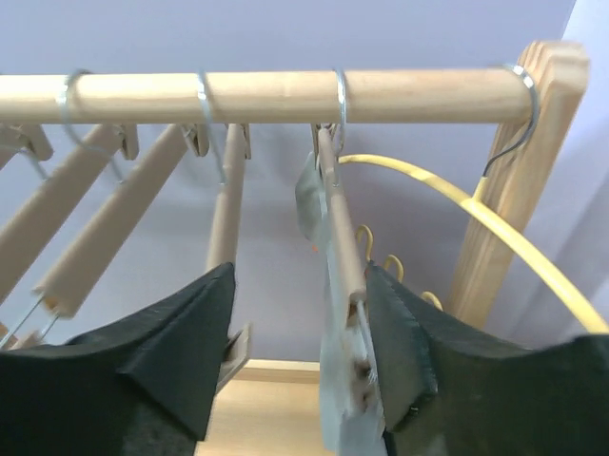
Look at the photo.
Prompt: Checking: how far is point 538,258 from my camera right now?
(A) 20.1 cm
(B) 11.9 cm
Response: A

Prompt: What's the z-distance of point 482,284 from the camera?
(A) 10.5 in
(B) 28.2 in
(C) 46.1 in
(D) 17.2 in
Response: A

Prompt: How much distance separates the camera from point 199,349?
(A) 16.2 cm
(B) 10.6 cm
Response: B

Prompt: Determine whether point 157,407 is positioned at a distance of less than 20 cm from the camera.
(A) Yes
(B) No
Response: A

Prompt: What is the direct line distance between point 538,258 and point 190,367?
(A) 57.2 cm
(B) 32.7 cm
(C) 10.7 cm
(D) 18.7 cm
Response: D

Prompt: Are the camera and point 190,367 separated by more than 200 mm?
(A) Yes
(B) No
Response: B

